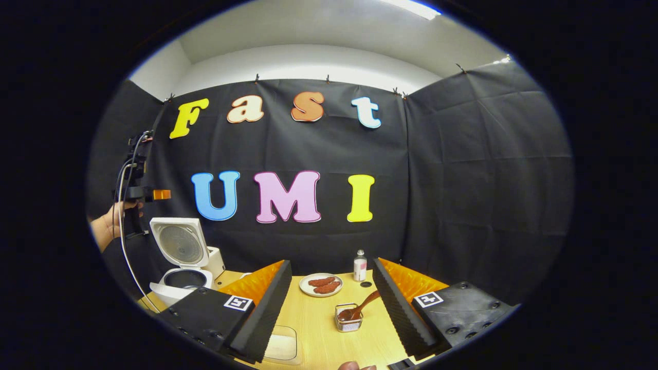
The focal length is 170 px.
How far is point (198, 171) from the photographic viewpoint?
73.2 centimetres

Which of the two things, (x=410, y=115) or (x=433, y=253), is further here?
(x=410, y=115)

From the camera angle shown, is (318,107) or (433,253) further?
(318,107)

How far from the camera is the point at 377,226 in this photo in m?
0.953

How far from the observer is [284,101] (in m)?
0.872

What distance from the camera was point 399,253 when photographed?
3.220 ft

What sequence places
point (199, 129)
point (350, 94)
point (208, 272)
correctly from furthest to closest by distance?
point (350, 94)
point (199, 129)
point (208, 272)

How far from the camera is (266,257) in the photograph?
82.3cm

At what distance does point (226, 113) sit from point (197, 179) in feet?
1.642

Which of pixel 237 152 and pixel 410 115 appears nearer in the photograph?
pixel 237 152

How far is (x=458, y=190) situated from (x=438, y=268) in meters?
0.523

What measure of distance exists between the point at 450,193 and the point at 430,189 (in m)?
0.147

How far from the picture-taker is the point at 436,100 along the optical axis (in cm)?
76.7

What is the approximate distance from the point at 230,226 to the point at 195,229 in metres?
0.378

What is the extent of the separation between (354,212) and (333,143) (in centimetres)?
47.0

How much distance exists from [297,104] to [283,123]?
177mm

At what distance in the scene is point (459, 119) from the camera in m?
0.639

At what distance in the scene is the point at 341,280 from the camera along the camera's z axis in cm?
66.1

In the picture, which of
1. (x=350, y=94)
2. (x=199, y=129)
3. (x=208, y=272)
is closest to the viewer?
(x=208, y=272)

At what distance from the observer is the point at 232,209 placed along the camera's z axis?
31.47 inches

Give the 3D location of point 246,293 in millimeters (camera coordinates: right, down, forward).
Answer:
(-55, 78, 77)

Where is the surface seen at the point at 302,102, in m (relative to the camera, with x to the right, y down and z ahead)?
(-0.173, -0.619, 0.894)

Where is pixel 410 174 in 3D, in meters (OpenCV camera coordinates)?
(0.543, -0.109, 1.002)
